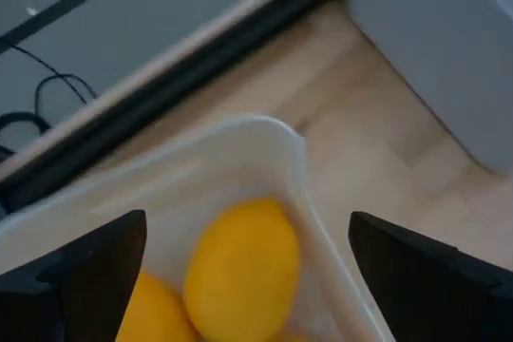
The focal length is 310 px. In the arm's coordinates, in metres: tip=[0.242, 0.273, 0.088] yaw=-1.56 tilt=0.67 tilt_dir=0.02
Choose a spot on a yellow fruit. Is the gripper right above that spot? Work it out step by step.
Yellow fruit: at (243, 272)
Spot straight below the gripper: (248, 240)
Error right in the image ≈ -0.002 m
Error up in the image ≈ -0.015 m
Image right, in the arm's axes = (cos(yaw), sin(yaw)) = (cos(-1.56), sin(-1.56)) = (0.011, -1.000)
Image up, in the arm's axes = (-sin(yaw), cos(yaw)) = (1.000, 0.011)
Move = error right × image right + error up × image up = -0.002 × (0.011, -1.000) + (-0.015) × (1.000, 0.011) = (-0.015, 0.002) m
Goal = tip + move = (0.242, 0.273) + (-0.015, 0.002) = (0.227, 0.275) m
Length of the move = √((-0.015)² + 0.002²) = 0.015 m
Lined up (within 0.02 m)? 0.015 < 0.02, so yes
